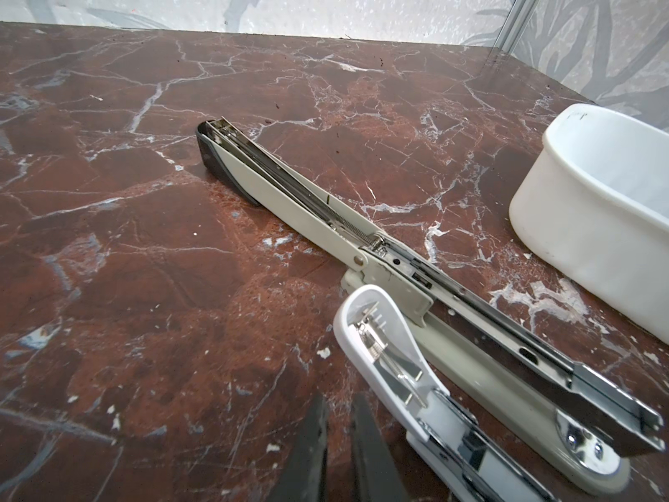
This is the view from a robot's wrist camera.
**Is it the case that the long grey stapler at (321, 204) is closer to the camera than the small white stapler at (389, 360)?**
no

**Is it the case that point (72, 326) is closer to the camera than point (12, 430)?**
no

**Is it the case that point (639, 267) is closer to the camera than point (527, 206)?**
yes

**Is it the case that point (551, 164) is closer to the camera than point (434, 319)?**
no

